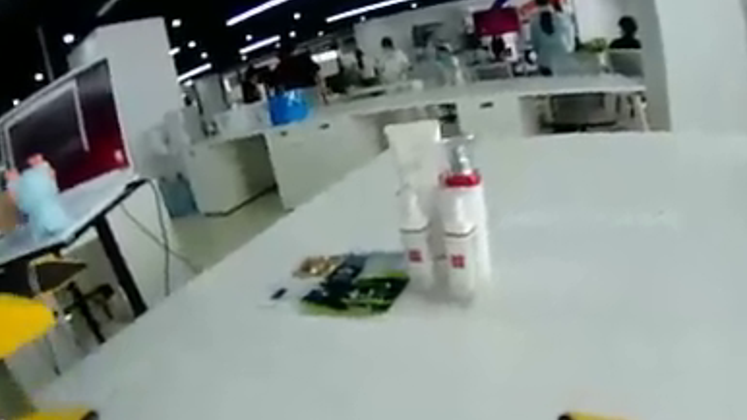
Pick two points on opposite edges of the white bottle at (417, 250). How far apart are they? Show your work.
Actual span ≈ 11.4 cm
Endpoints: (408, 187), (424, 291)
Span in the image = √((424 - 408)² + (291 - 187)²) = 105 px
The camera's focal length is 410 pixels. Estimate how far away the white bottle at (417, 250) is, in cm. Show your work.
Distance from the camera = focal length × actual span / span in the image = 410 × 11.4 / 105 = 44.5 cm
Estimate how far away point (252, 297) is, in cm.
54.7
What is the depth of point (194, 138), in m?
3.98
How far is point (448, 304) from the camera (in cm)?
41.2
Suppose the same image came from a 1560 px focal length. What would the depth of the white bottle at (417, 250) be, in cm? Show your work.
Distance from the camera = focal length × actual span / span in the image = 1560 × 11.4 / 105 = 169.4 cm
